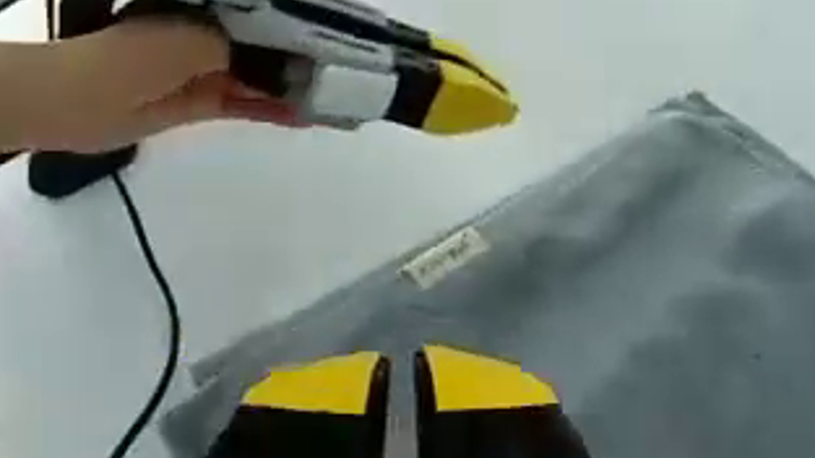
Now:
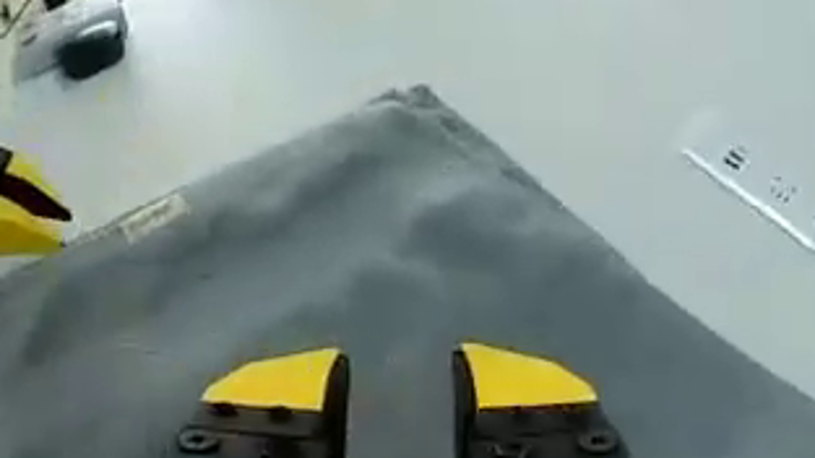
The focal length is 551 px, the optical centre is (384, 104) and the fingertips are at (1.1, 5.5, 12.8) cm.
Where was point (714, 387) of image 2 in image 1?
out of view
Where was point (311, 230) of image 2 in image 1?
[631, 253]
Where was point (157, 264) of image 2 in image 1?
[459, 312]
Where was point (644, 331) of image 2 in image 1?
out of view
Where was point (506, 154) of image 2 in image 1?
[790, 159]
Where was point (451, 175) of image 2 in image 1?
[762, 184]
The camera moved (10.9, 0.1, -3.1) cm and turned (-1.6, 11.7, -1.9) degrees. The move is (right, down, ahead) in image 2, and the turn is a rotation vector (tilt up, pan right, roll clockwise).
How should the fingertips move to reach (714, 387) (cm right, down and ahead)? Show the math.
Same point in image 1: out of view, so can't triangulate
Depth ≈ 20.8 cm
Right of the camera ≈ 16.2 cm
Down from the camera ≈ 13.9 cm
Offset = (right, down, depth) − fingertips = (16.2, 13.9, 20.8) − (1.1, 5.5, 12.8) = (15.1, 8.4, 8.0) cm
Between the fingers? no
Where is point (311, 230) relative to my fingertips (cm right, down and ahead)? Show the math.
Same point in image 1: (631, 253)
Lens distortion: too large to triangulate
Depth ≈ 29.5 cm
Right of the camera ≈ -4.0 cm
Down from the camera ≈ 6.9 cm
Offset = (right, down, depth) − fingertips = (-4.0, 6.9, 29.5) − (1.1, 5.5, 12.8) = (-5.1, 1.4, 16.7) cm
Between the fingers? no
